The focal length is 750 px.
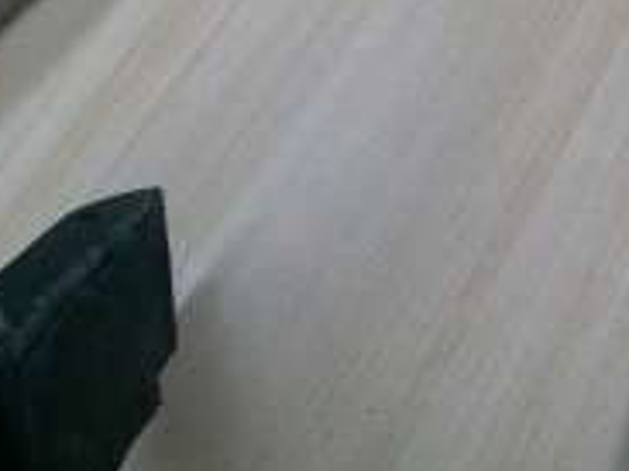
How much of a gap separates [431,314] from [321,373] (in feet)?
0.06

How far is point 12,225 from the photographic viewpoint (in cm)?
11.9

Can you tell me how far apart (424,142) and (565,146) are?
0.074ft

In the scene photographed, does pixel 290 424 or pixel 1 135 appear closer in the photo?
pixel 290 424

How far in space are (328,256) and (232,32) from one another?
0.05m

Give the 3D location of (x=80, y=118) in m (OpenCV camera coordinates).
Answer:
(-0.038, -0.019, 0.126)

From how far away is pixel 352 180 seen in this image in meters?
0.12

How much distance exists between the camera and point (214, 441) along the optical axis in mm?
103

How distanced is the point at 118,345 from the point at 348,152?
52 millimetres

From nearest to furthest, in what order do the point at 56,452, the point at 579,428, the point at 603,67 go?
the point at 56,452, the point at 579,428, the point at 603,67

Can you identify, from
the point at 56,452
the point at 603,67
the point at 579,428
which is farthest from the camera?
the point at 603,67

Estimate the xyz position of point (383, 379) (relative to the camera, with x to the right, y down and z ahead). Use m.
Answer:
(0.010, 0.020, 0.104)

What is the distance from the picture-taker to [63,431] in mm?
70

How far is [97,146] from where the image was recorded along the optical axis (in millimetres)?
123

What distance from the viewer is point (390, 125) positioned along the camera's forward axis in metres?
0.12

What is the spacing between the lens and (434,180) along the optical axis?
0.12 meters

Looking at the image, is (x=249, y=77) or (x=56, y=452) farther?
(x=249, y=77)

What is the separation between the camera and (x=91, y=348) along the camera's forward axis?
0.07m

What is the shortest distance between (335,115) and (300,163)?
1.0 cm

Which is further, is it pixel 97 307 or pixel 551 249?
pixel 551 249

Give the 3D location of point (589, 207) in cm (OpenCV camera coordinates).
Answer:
(4.2, -0.4, 11.0)

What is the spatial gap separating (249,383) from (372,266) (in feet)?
0.08

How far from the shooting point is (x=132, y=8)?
13.4 cm
